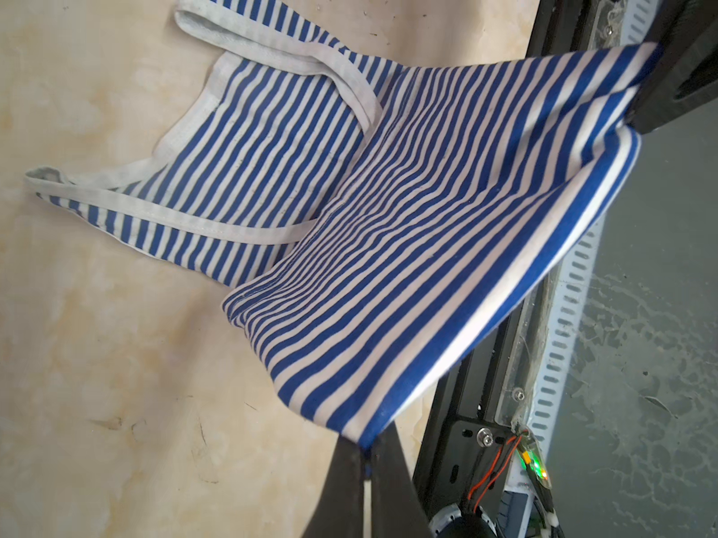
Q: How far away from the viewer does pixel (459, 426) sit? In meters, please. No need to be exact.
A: 0.29 meters from the camera.
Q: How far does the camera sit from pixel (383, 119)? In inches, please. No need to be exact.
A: Maybe 9 inches.
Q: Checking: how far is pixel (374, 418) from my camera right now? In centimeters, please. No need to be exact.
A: Depth: 8 centimeters.
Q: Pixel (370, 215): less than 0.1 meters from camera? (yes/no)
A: No
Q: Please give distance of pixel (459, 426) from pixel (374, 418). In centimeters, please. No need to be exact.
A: Straight line: 25 centimeters.
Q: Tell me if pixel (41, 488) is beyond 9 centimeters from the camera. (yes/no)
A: Yes
